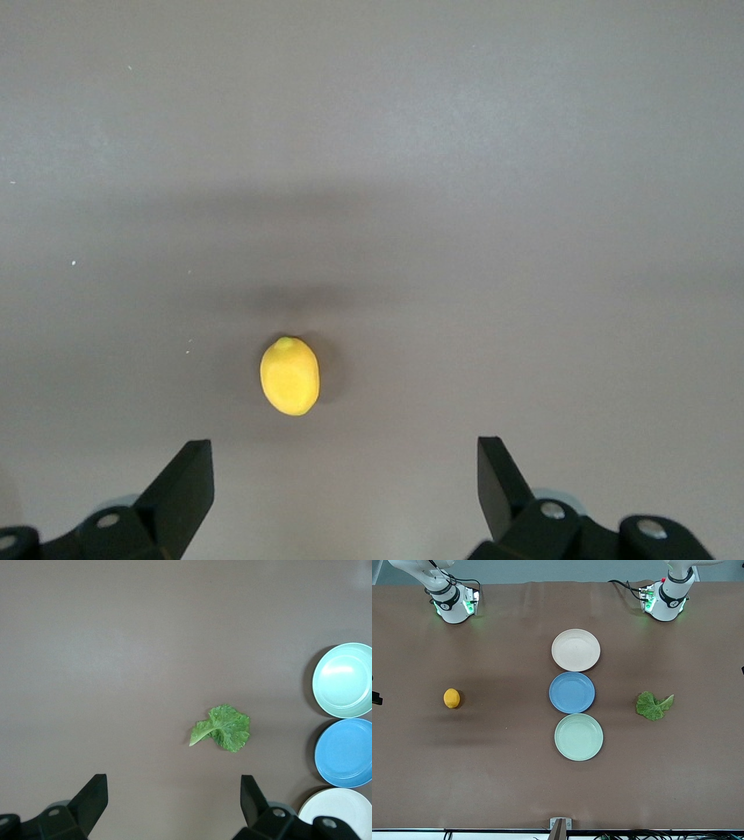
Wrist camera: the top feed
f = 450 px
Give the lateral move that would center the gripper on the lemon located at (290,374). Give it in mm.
Left 77 millimeters
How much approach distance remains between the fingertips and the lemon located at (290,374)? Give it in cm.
31.2 centimeters
